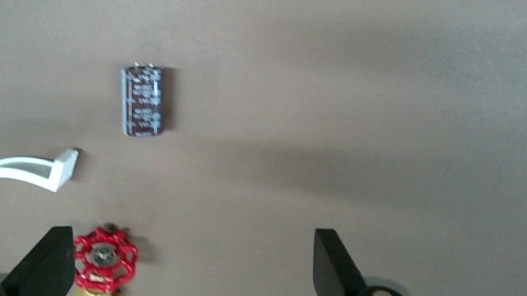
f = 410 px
Operator: In pixel coordinates where y counts downward from the top row, which of the capacitor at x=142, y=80 or the valve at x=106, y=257 has the larger y value?
Robot: The valve.
Operator: If this photo were printed on thin paper and viewed from the back against a light, which side would the capacitor be on, left or right?
Robot: Right.
Operator: If a spotlight crossed the photo starting at the right edge, would it light the capacitor after or before lighting the centre?
Robot: After.
